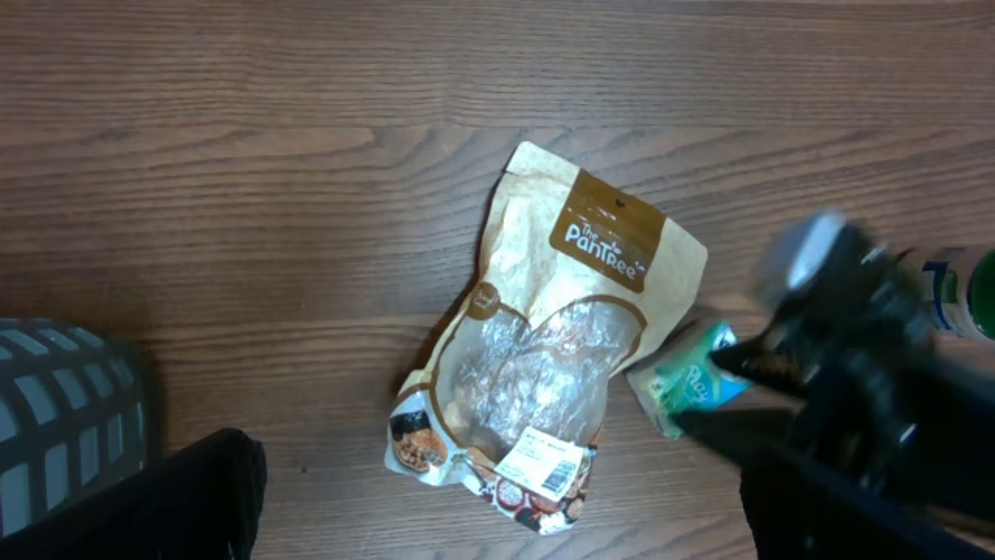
Horizontal alignment with the white label sticker at column 540, row 465 requires moving which way, left or right? Use a full sentence. -> Relative to the gripper, the white label sticker at column 540, row 465 is on the right.
Horizontal alignment with the teal packet requires moving which way, left or right? Use a full sentence. -> Relative to the gripper, the teal packet is on the right.
What is the depth value of the teal packet, in centimetres? Roughly is fine. Use a full sentence. -> In camera coordinates, the teal packet has a depth of 33 centimetres.
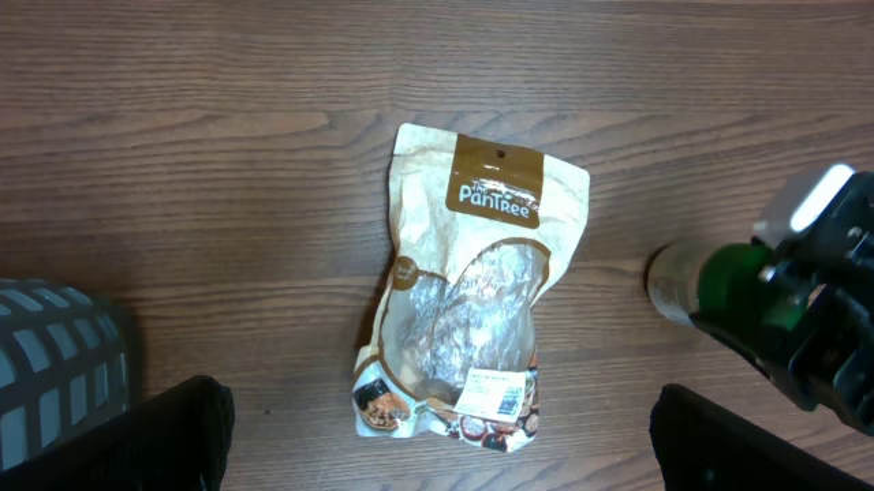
Horizontal alignment with the white label sticker requires moving which way, left or right? Use a full sentence. -> Relative to the gripper, the white label sticker is on the right.
What is the depth value of the white label sticker, in centimetres? Roughly is fine. Use a full sentence. -> In camera coordinates, the white label sticker has a depth of 31 centimetres.
